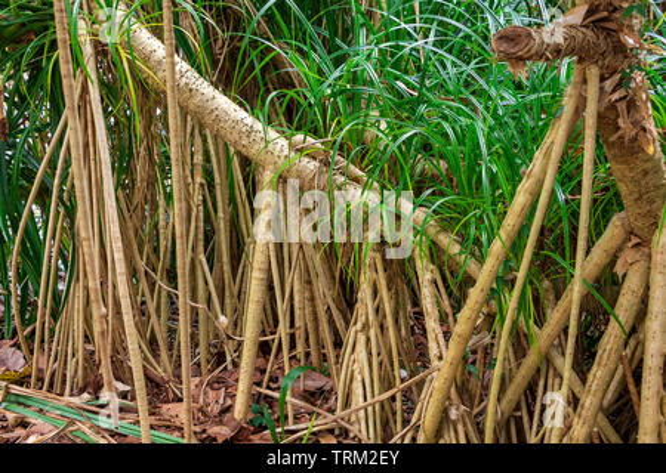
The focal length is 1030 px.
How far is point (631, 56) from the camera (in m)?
3.501
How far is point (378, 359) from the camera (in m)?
4.542
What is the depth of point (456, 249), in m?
4.206
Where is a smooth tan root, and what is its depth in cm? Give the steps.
Pixel: (583, 231)
Opposite edges: (557, 441), (595, 65)
Apparent span = √((595 - 557)² + (441 - 65)²) = 378 px
Physical span ≈ 125.9 cm
Distance = focal length · physical span / apparent span = 1030 · 125.9 / 378 = 343.1 cm
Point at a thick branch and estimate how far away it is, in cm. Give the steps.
Pixel: (561, 45)
Opposite edges: (493, 40), (626, 49)
Apparent span = √((626 - 493)² + (49 - 40)²) = 133 px
Physical span ≈ 42.7 cm
Distance = focal length · physical span / apparent span = 1030 · 42.7 / 133 = 330.7 cm
